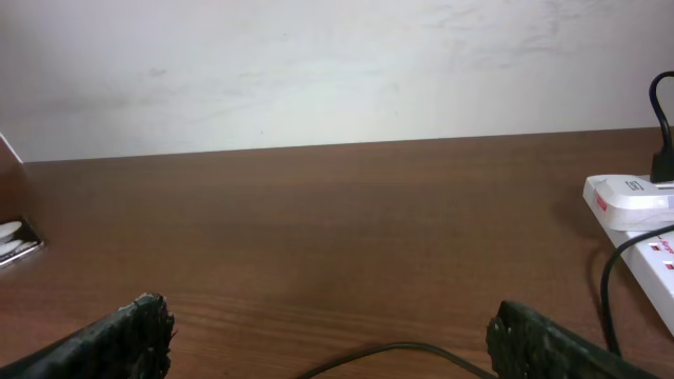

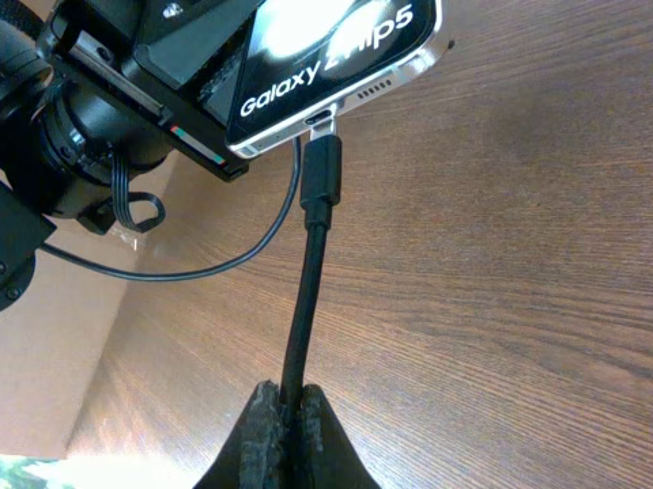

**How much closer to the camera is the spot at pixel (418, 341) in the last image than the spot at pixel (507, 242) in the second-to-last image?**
7.0 centimetres

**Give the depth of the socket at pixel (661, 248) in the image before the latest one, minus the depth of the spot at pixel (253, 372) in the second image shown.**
-12.3 centimetres

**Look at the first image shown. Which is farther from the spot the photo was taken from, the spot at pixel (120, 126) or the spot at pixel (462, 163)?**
the spot at pixel (120, 126)

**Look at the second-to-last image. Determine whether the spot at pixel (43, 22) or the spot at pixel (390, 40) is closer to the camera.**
the spot at pixel (390, 40)

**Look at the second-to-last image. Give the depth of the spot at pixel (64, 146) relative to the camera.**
82.4 centimetres

